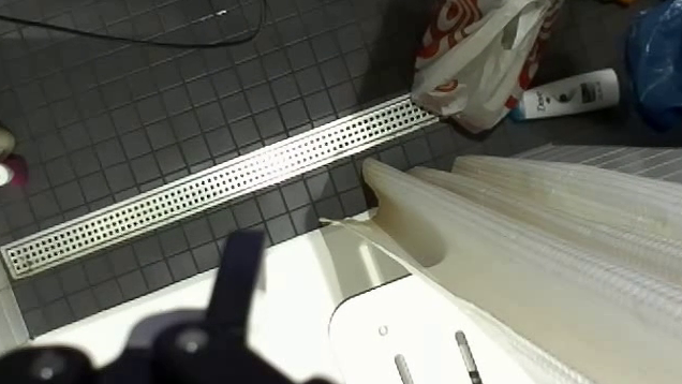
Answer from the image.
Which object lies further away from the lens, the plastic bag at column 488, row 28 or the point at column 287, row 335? point at column 287, row 335
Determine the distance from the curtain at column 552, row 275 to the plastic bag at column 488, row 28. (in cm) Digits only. 70.7
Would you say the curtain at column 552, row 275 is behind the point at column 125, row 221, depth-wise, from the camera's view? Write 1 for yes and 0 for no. 0
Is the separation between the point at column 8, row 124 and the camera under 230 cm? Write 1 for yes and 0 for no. 1
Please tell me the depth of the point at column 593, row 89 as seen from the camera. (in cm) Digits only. 149.2
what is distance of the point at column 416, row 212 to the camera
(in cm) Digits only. 110.2
